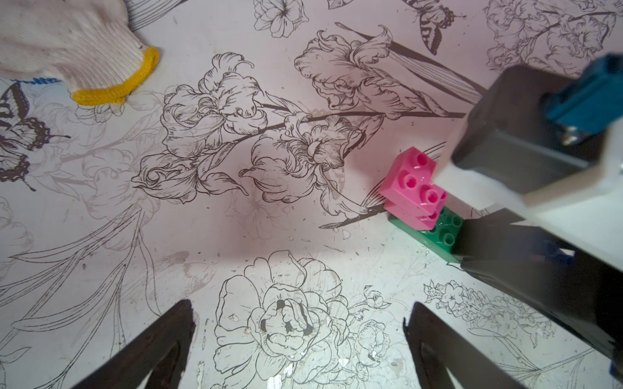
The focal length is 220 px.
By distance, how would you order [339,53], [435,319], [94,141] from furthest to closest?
[339,53] → [94,141] → [435,319]

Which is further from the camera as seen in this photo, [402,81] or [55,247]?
[402,81]

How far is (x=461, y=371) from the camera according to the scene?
66 mm

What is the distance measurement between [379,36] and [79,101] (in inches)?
10.69

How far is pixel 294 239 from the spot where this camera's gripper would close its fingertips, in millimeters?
90

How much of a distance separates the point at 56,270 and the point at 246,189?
149mm

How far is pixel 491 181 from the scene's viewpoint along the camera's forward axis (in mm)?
84

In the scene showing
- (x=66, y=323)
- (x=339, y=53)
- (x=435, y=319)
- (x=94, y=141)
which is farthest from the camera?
(x=339, y=53)

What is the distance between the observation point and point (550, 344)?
19.1 cm

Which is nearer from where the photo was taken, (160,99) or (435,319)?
(435,319)

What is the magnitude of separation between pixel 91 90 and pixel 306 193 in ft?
0.595

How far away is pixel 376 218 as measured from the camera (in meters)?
0.195

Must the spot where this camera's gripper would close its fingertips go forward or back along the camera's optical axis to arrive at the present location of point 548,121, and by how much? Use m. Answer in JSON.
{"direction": "back", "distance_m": 0.020}

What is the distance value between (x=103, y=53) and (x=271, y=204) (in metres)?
0.182

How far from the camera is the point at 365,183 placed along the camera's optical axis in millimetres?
199

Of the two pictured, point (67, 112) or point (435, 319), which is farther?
point (67, 112)

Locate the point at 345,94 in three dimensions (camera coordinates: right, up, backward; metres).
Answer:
(0.043, 0.087, -0.213)

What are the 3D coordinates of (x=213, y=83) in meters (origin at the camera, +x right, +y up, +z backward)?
(-0.081, 0.092, -0.201)

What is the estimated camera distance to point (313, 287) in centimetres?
17.9

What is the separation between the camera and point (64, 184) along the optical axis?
173mm

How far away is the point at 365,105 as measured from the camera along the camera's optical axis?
21.4cm

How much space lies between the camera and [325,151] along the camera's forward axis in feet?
0.660

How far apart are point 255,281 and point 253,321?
28 millimetres

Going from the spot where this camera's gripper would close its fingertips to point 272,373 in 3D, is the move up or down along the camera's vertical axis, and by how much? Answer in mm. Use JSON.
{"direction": "down", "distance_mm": 79}

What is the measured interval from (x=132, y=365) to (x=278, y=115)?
0.181 meters

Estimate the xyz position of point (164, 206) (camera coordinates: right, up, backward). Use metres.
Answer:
(-0.111, -0.013, -0.178)

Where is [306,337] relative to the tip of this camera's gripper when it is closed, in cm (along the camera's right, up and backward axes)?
(0.4, -5.8, -7.6)
